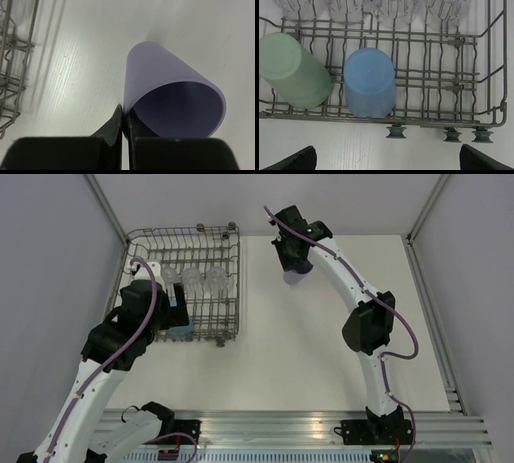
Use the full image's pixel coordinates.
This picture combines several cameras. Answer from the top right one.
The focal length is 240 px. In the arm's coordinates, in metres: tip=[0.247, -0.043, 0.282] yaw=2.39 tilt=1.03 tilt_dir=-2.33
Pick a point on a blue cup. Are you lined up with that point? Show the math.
Blue cup: pixel (369, 82)
Spot straight below the gripper: (386, 154)
Gap right in the image: about -0.018 m
Gap up in the image: about 0.083 m
Image right, in the arm's axes = (cos(yaw), sin(yaw)) = (cos(2.39), sin(2.39)) = (-0.731, 0.683)
Image up, in the arm's axes = (-sin(yaw), cos(yaw)) = (-0.683, -0.731)
Move = gap right * image right + gap up * image up = -0.018 * (-0.731, 0.683) + 0.083 * (-0.683, -0.731) = (-0.044, -0.073) m
New position = tip + move = (0.247, -0.043) + (-0.044, -0.073) = (0.203, -0.116) m
Distance to move = sqrt((-0.044)^2 + (-0.073)^2) = 0.085 m
Lined up (within 0.02 m)? 0.085 >= 0.02, so no
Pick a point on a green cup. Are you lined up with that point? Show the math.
Green cup: pixel (292, 69)
Spot straight below the gripper: (386, 154)
Gap right in the image: about -0.111 m
Gap up in the image: about 0.099 m
Image right, in the arm's axes = (cos(yaw), sin(yaw)) = (cos(2.39), sin(2.39)) = (-0.731, 0.683)
Image up, in the arm's axes = (-sin(yaw), cos(yaw)) = (-0.683, -0.731)
Move = gap right * image right + gap up * image up = -0.111 * (-0.731, 0.683) + 0.099 * (-0.683, -0.731) = (0.014, -0.148) m
New position = tip + move = (0.247, -0.043) + (0.014, -0.148) = (0.261, -0.191) m
Distance to move = sqrt(0.014^2 + (-0.148)^2) = 0.149 m
Lined up (within 0.02 m)? 0.149 >= 0.02, so no
